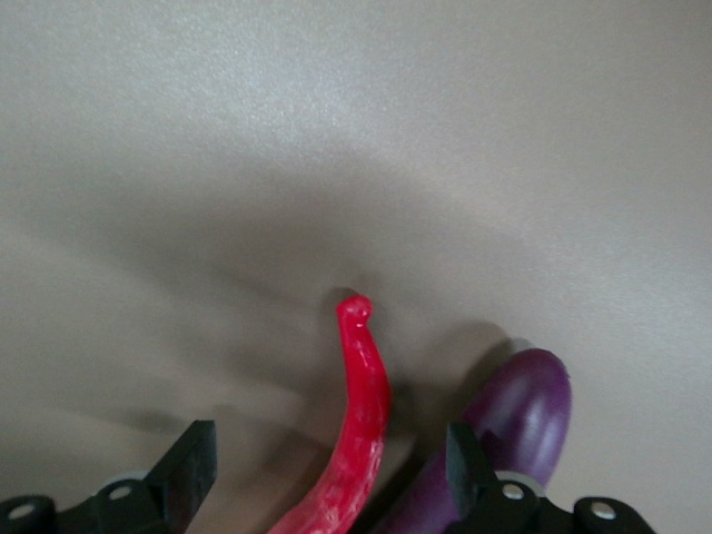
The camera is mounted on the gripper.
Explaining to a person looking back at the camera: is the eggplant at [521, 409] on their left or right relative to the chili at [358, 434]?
Left.
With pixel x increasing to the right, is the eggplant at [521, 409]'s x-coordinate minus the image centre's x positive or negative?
Positive.
